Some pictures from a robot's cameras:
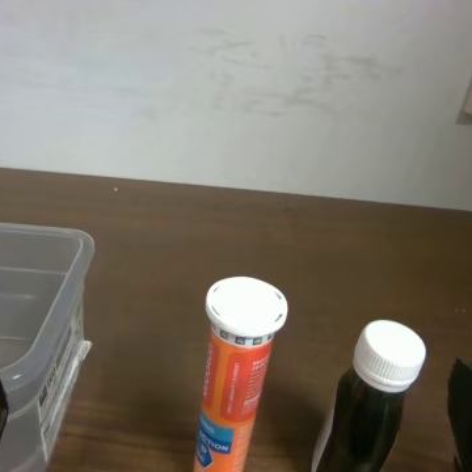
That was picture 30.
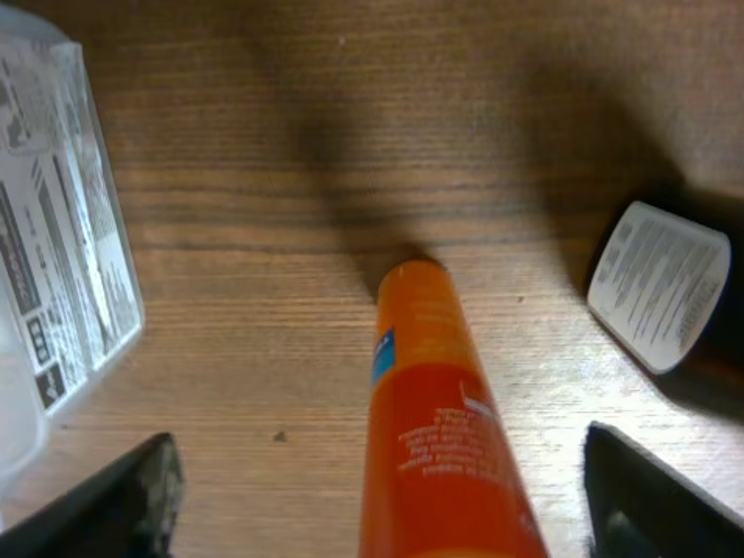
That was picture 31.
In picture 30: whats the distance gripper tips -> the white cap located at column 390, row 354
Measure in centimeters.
12.4 centimetres
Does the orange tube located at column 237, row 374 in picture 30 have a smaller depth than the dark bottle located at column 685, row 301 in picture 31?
no
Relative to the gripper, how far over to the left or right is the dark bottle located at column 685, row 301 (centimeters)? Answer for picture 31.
right: 7.8 centimetres
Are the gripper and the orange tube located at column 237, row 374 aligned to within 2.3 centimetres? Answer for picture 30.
no
